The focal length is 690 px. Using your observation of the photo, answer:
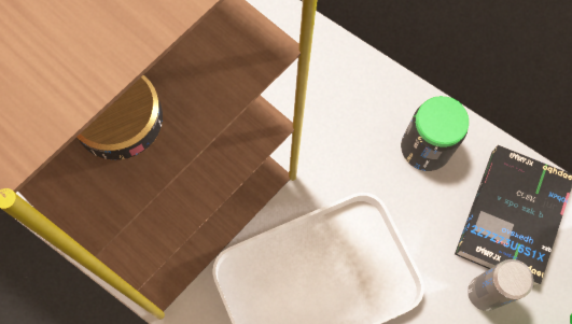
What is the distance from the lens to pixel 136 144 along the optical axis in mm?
627

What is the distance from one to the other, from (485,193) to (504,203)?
3.3 centimetres

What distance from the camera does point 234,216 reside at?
1060 millimetres

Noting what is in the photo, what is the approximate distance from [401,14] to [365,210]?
69.8 cm

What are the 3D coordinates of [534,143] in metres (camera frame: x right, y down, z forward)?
(0.610, -0.044, 1.697)

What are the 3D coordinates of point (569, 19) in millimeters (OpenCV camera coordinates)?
(523, -262, 1285)

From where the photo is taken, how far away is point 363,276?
40.80 inches

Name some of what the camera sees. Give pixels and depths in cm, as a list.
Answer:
- can (501, 285): 90.5 cm

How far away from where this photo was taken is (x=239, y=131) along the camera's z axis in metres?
0.884

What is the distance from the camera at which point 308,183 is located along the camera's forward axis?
3.562 ft

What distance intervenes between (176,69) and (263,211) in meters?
0.429

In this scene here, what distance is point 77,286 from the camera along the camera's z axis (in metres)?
1.891

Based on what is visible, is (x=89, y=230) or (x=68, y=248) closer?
(x=68, y=248)

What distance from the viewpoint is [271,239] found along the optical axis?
1.052 metres

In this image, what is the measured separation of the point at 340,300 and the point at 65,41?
67.5cm

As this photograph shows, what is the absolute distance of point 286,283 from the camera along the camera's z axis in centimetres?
103.0
